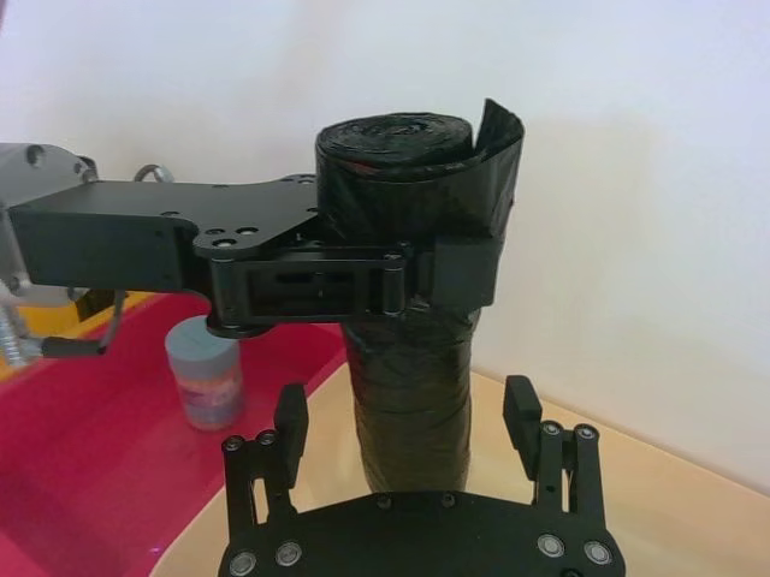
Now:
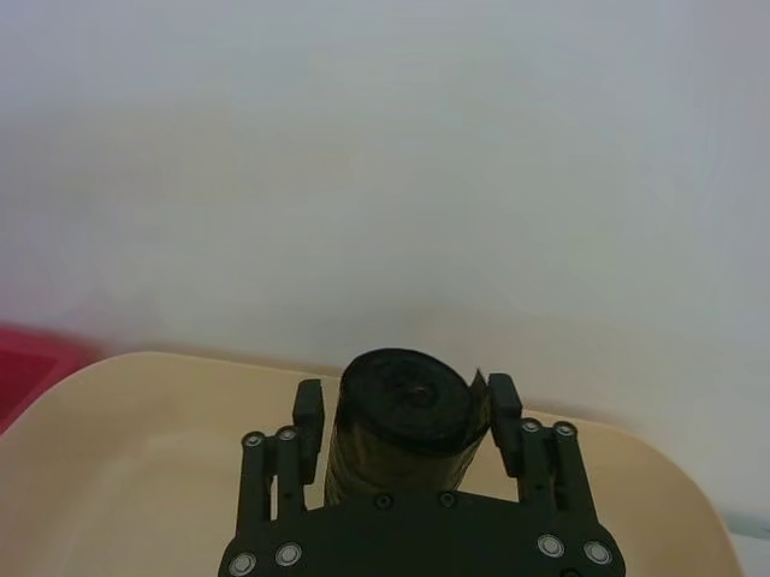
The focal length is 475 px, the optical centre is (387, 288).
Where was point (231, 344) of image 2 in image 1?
[475, 365]
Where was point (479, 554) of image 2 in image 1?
on the gripper
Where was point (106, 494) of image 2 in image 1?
[354, 455]
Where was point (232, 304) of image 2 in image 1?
[493, 334]
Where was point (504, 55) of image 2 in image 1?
out of view
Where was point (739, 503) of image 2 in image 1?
out of view
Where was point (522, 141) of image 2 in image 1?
out of view
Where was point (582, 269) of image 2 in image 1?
out of view
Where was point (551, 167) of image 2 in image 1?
out of view
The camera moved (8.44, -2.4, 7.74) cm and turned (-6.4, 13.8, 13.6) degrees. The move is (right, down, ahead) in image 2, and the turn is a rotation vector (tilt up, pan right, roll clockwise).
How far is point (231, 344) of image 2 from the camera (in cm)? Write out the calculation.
Match in image 1: (475, 365)
Lens distortion: small
Corrected for the turn = (475, 365) rotated by (6.4, -13.8, -13.6) degrees = (369, 302)
Parallax in x = 369 - 231 = 138 px
Pixels from centre = 369 - 387 = -18 px
Depth = (focal length * move right - pixels from centre * move ahead) / parallax = (475 * 8.44 - (-18) * 7.74) / 138 = (4009 - (-139.32)) / 138 = 4148.32 / 138 = 30.1 cm
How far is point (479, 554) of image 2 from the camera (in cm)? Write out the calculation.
Match in image 1: it moves with the camera, so can't triangulate
Estimated depth ~ 9.7 cm
